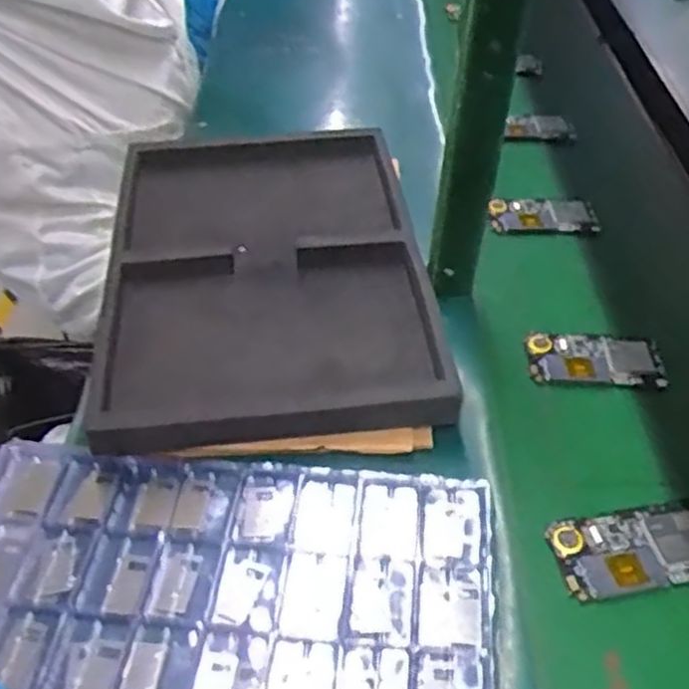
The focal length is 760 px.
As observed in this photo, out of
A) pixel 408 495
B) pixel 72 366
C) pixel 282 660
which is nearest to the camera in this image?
pixel 282 660

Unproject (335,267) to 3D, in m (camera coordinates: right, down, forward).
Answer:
(-0.009, -0.076, 0.748)

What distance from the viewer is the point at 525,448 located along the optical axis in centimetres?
63.6

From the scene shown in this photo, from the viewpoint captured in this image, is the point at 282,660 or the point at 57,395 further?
the point at 57,395

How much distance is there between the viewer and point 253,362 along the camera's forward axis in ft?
2.200

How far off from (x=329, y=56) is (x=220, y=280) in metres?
0.685

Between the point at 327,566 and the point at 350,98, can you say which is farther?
the point at 350,98

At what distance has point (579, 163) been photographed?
991mm

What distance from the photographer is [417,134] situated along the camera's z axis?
43.73 inches

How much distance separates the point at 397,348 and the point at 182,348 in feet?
0.649

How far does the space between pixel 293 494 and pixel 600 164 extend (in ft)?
2.126

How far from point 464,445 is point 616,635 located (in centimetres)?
17.4

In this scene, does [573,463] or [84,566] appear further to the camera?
[573,463]

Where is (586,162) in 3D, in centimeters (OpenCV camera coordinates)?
(31.7, -23.8, 99.1)

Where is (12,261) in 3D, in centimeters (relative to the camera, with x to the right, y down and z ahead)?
(-48.5, -12.1, 111.2)

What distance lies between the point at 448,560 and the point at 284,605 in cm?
12.1

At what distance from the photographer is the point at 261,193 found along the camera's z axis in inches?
36.18

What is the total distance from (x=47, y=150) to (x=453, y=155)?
2.072ft

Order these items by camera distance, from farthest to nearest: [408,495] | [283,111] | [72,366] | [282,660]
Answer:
[283,111]
[72,366]
[408,495]
[282,660]

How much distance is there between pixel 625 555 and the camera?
0.558 meters

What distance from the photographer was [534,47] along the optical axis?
3.961ft

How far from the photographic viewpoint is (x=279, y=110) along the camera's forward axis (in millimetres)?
1340

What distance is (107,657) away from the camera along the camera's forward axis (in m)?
0.499
